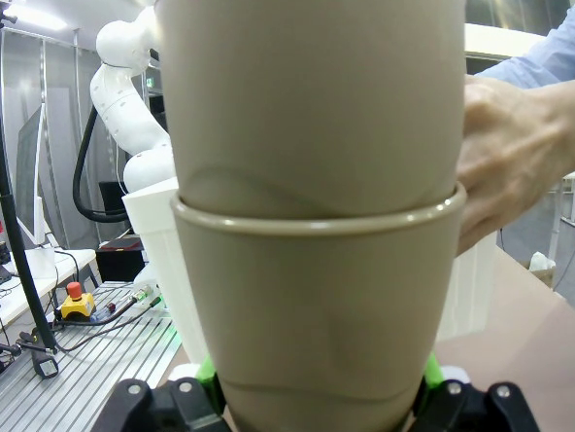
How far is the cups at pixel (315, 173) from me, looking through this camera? ~0.061 metres
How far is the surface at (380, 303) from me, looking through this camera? ~0.069 metres
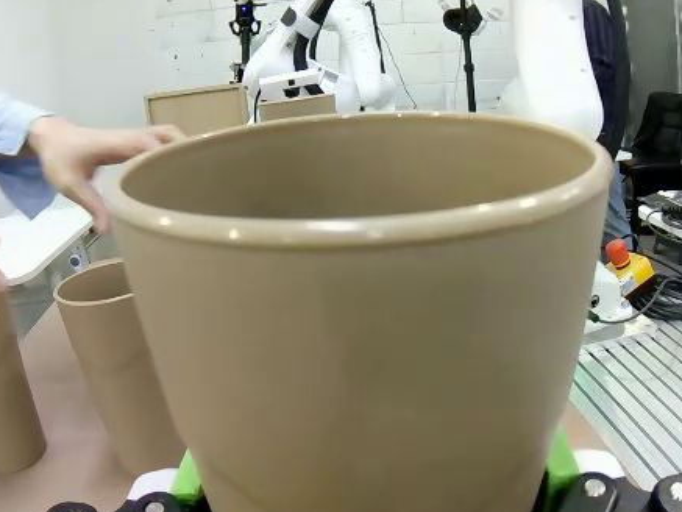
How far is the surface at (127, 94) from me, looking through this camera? ~3.140 metres
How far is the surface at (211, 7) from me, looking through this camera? ~3.076 metres
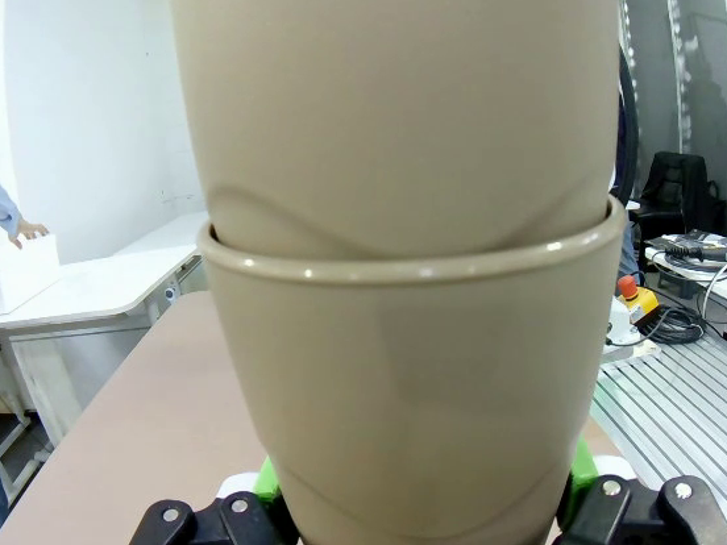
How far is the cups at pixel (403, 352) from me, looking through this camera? ~0.064 metres
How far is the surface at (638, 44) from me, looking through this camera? ~2.834 metres
